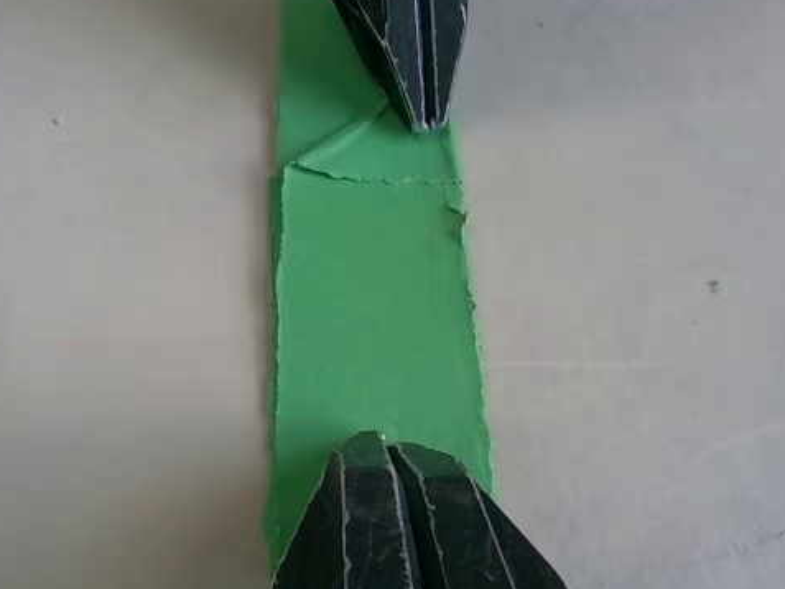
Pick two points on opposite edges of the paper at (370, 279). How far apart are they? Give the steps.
Real size: about 3.6 cm
Endpoints: (274, 278), (468, 282)
Size in pixels = sqrt((468 - 274)^2 + (282 - 278)^2) = 194 px
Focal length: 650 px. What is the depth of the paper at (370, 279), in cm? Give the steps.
Depth = focal length * real size / size in pixels = 650 * 3.6 / 194 = 12.1 cm
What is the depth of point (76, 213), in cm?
11.9
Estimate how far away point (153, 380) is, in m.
0.108
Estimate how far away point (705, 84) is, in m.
0.146
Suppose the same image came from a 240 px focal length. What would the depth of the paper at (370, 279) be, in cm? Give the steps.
Depth = focal length * real size / size in pixels = 240 * 3.6 / 194 = 4.5 cm
